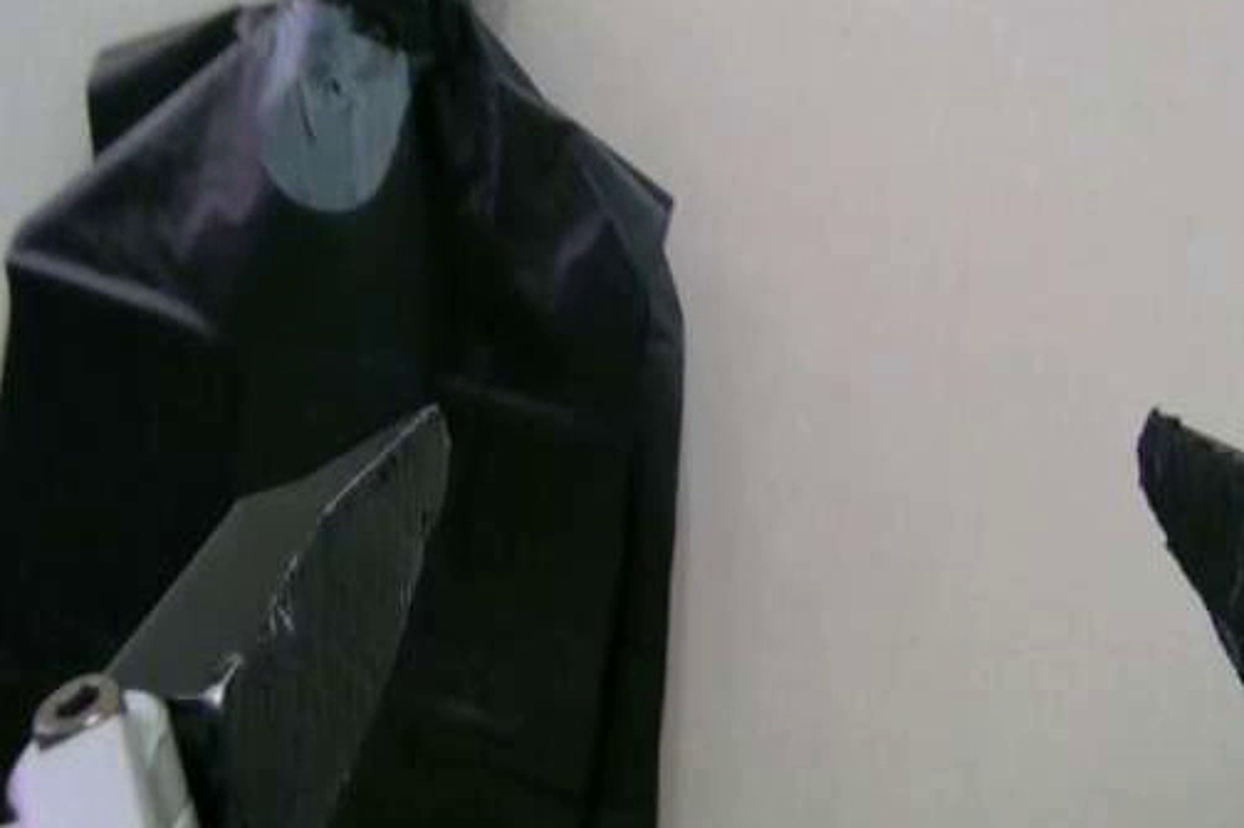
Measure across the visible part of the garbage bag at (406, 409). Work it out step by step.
Physical size: about 30.7 cm
Opposite edges: (0, 385), (679, 426)
Size in the image = sqrt((679 - 0)^2 + (426 - 385)^2) = 680 px
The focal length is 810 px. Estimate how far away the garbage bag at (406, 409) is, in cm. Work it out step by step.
Distance = focal length * physical size / size in the image = 810 * 30.7 / 680 = 36.6 cm
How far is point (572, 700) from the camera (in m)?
0.35
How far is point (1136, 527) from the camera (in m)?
0.38
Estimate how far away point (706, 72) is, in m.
0.36
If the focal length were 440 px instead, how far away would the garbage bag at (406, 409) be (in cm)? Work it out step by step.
Distance = focal length * physical size / size in the image = 440 * 30.7 / 680 = 19.9 cm
